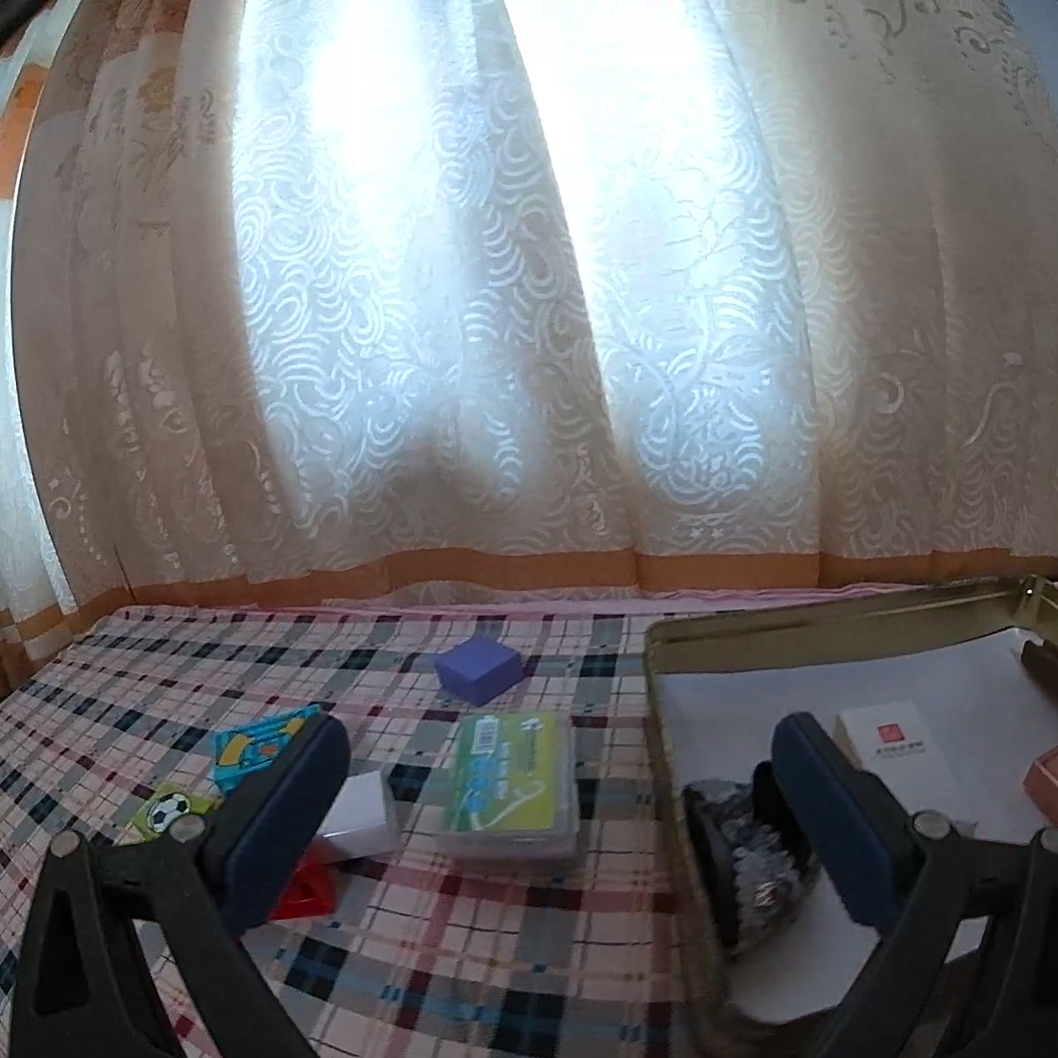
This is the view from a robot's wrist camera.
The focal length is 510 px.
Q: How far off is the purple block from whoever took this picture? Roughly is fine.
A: 11 inches
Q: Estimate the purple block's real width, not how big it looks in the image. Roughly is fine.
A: 2 inches
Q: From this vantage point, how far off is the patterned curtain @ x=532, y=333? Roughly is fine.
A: 12 inches
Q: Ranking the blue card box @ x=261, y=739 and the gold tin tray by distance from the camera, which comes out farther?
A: the gold tin tray
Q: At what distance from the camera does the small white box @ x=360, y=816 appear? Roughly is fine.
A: 7 inches
